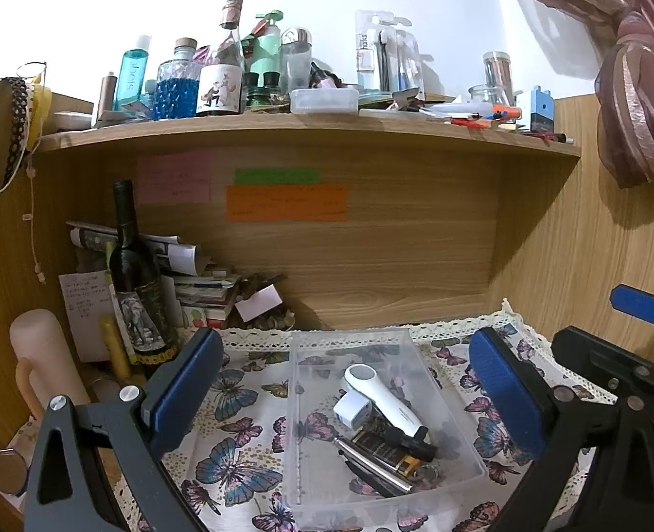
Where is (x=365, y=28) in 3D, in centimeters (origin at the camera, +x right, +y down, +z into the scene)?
(5.6, -38.3, 37.1)

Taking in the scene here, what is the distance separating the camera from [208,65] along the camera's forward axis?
0.854 feet

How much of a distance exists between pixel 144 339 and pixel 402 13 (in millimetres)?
702

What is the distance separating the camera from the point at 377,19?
1.187 ft

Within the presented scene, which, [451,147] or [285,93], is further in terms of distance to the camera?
[451,147]

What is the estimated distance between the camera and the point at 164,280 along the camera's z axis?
374mm

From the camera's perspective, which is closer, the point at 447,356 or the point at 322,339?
the point at 322,339

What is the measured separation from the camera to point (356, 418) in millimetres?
306

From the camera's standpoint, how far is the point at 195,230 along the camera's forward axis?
19.32 inches

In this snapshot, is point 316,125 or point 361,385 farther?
point 361,385

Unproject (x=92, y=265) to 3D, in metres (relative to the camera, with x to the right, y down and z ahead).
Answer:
(-0.367, 0.007, 0.361)

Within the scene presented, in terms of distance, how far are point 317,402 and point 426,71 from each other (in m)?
0.59

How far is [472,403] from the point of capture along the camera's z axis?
1.115 feet

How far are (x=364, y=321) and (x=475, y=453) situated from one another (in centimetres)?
34.7

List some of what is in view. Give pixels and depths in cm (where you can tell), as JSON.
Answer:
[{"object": "silver pen-like tube", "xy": [376, 466], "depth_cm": 24.9}, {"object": "small white adapter", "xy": [353, 410], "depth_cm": 30.8}, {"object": "clear plastic bin", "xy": [298, 456]}]

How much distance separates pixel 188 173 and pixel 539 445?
0.54 meters

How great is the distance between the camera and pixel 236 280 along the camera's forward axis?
17.66 inches

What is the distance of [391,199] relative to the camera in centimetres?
51.0
